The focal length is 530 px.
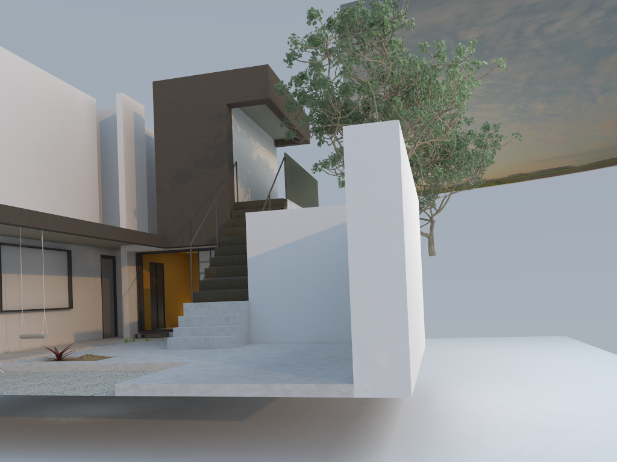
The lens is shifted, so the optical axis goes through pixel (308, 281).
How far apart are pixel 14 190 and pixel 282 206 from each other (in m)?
5.24

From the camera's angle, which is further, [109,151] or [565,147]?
[565,147]

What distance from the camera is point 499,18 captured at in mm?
20507

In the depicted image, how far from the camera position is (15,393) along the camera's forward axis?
5527 mm

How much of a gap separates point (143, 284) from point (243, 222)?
3490mm

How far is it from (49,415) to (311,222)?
15.9ft

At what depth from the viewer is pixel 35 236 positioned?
10.2m

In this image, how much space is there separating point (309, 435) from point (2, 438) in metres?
3.63

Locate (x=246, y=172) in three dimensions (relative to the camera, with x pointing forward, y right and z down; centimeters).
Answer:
(1261, -146, -257)

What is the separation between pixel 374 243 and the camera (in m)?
4.56

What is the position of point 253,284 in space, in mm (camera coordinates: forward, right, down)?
(9068, -940, 62)

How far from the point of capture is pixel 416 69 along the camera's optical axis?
8.98m

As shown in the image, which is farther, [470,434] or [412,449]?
[470,434]

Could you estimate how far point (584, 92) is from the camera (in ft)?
61.1

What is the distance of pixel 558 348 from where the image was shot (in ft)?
42.7

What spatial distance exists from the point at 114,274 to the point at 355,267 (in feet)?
33.5

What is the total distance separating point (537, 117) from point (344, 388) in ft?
60.8

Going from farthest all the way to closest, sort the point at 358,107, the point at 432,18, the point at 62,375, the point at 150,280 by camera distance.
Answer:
the point at 432,18 > the point at 150,280 > the point at 358,107 > the point at 62,375

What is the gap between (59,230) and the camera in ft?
28.2

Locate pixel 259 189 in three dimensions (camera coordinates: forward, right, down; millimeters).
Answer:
(13510, -1232, -2341)

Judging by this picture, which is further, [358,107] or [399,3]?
[399,3]

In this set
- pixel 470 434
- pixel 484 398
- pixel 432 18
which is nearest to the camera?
pixel 470 434

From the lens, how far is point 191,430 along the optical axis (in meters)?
6.26
